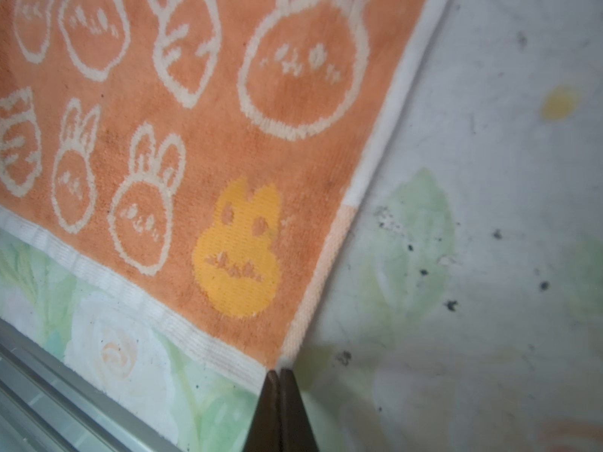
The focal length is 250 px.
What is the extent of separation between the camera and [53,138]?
14.2 cm

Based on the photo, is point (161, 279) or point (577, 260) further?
point (161, 279)

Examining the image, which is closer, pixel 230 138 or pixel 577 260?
pixel 577 260

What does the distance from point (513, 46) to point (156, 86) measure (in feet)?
0.439

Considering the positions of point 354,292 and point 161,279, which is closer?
point 354,292

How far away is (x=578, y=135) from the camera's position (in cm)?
7.6

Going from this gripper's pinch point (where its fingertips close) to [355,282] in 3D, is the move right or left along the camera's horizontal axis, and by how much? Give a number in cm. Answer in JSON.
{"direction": "right", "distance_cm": 2.9}

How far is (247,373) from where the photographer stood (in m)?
0.107

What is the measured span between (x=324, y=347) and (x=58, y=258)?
0.557ft

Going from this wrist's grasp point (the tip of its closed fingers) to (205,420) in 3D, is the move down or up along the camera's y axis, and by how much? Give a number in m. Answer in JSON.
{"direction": "down", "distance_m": 0.035}

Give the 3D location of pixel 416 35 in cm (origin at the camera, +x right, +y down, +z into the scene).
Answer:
(3.6, -5.6, 8.6)

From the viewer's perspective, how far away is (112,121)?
0.414 feet

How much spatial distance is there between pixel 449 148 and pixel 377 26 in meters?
0.044

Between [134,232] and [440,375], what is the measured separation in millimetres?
146

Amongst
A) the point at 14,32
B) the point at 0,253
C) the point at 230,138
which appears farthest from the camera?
the point at 0,253

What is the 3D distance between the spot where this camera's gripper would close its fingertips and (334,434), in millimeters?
32

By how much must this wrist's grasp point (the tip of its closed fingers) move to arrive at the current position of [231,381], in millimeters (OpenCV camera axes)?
(-23, 12, 19)

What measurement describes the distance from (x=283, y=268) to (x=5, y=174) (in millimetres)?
212

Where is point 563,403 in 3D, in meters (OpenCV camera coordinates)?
(0.075, 0.048, 0.078)

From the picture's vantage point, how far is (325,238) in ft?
0.315

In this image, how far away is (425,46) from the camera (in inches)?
3.38

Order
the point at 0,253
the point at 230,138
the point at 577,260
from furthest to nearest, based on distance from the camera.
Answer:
the point at 0,253 > the point at 230,138 > the point at 577,260

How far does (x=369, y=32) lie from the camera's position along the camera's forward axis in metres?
0.090

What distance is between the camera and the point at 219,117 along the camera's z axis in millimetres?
107

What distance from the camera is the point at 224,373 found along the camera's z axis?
0.363ft

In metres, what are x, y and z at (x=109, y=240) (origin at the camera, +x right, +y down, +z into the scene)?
(-0.107, 0.008, 0.131)

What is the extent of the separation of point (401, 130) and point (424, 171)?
0.048 feet
